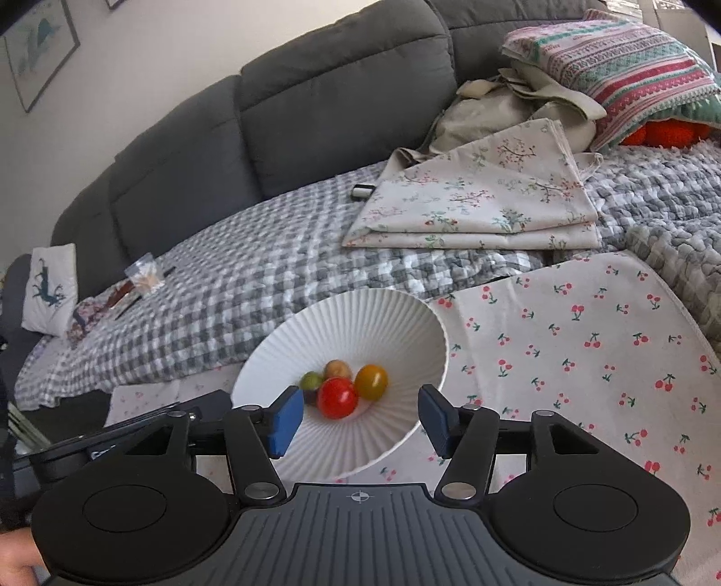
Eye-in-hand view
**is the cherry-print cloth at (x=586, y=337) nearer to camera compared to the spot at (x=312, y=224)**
Yes.

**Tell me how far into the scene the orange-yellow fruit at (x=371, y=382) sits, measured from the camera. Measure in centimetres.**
Approximately 28.9 centimetres.

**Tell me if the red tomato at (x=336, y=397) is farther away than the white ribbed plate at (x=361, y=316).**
No.

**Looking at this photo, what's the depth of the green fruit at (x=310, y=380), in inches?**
Approximately 12.3 inches.

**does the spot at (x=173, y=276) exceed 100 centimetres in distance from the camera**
No.

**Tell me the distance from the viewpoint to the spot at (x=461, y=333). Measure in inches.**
Approximately 12.3 inches.

